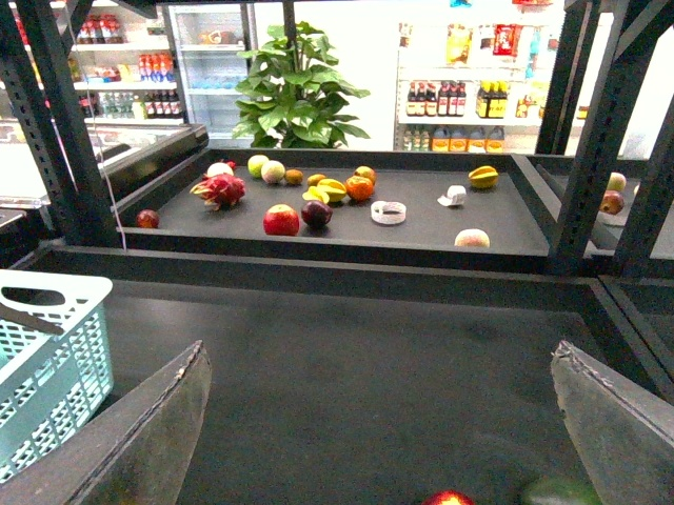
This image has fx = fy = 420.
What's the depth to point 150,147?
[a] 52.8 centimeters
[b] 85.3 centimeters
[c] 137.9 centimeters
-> [c] 137.9 centimeters
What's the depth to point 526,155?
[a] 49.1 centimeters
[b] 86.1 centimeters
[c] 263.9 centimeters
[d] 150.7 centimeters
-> [d] 150.7 centimeters
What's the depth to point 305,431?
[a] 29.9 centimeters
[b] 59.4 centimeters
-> [b] 59.4 centimeters
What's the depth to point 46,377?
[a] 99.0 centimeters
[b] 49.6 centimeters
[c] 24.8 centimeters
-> [b] 49.6 centimeters
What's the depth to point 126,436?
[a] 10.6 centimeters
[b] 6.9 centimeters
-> [b] 6.9 centimeters
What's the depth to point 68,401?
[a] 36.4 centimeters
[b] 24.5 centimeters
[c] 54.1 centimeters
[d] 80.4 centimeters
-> [c] 54.1 centimeters
